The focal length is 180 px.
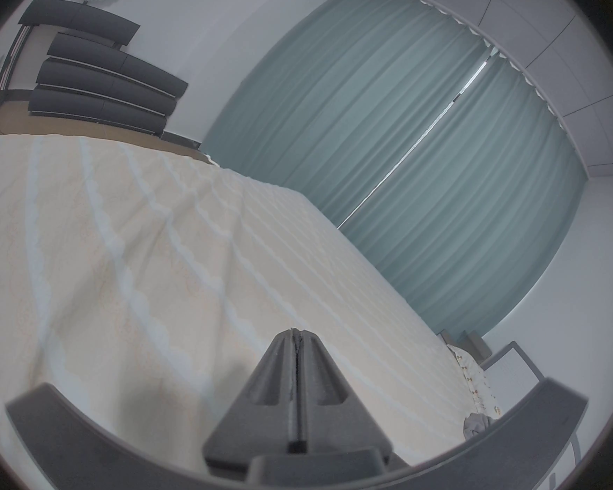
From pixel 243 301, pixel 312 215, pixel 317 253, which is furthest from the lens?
pixel 312 215

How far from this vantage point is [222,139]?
1.54 meters

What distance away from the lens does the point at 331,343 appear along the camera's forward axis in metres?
0.25

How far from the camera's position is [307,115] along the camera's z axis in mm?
1257

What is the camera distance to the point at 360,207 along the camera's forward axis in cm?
128.4

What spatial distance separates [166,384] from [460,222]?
1.63 m

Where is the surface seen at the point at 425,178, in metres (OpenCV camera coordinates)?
(0.860, -0.472, 1.127)

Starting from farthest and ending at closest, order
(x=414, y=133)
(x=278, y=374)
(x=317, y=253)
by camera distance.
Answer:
(x=414, y=133) → (x=317, y=253) → (x=278, y=374)

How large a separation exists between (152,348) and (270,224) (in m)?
0.34

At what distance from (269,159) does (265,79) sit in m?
0.82

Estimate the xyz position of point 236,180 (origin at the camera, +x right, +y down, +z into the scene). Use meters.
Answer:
(-0.194, -0.180, 0.464)

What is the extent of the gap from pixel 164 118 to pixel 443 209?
238.6cm

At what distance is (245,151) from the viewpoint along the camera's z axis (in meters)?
1.47

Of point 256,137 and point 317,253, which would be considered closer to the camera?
point 317,253

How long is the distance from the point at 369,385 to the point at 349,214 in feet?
3.90

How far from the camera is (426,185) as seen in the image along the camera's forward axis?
1.14 m

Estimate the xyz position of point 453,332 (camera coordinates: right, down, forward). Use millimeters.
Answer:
(1331, 789, 1277)

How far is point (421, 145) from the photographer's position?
1083 millimetres

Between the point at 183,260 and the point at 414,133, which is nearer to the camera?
the point at 183,260

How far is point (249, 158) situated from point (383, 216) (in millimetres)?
1230

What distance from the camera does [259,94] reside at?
132.8 cm

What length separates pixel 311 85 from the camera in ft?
3.89

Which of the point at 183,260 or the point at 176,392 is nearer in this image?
the point at 176,392
